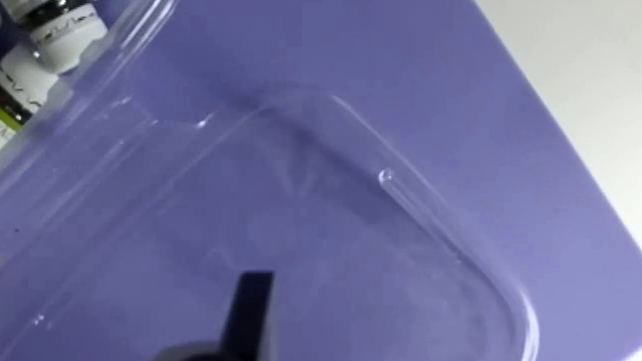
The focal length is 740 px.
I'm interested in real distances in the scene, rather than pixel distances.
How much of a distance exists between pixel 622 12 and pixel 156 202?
0.18 meters

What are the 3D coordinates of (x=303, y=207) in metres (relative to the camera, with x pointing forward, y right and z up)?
(0.260, -0.006, -0.010)

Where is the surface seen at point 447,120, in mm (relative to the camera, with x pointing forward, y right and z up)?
(263, 45, 21)

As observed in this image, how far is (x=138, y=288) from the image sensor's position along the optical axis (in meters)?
0.26

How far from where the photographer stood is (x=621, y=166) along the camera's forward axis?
26.5 cm

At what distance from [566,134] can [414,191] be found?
59 millimetres

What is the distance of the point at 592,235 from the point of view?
264 mm

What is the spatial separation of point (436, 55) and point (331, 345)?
0.359ft

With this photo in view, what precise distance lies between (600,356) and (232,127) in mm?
156

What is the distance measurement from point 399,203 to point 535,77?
0.07m

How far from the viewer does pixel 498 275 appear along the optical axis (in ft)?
0.86

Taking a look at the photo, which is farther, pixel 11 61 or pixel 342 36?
pixel 342 36

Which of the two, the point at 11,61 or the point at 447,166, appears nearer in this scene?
the point at 11,61

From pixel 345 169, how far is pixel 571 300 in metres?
0.10

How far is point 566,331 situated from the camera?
26.3 cm

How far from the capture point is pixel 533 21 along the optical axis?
0.27m

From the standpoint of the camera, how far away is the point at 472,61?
0.26 metres

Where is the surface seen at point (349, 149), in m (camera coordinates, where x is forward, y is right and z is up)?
(0.261, 0.010, 0.011)

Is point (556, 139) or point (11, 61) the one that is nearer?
point (11, 61)

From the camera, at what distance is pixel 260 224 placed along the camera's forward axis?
0.26m

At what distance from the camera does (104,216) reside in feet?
0.84
